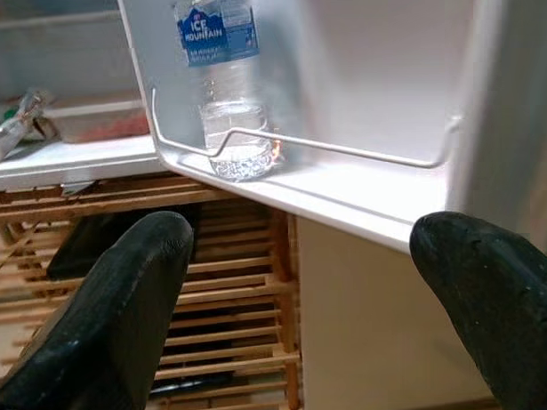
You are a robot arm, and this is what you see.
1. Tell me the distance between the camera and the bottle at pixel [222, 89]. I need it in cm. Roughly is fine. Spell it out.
Twenty-eight centimetres
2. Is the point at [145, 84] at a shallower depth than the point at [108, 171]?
Yes
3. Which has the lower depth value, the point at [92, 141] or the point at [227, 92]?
The point at [227, 92]
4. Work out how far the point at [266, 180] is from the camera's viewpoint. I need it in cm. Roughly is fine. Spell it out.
Thirty-one centimetres
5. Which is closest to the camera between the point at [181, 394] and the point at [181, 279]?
The point at [181, 279]
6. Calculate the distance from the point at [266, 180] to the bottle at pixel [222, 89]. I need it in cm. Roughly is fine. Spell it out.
Eight centimetres
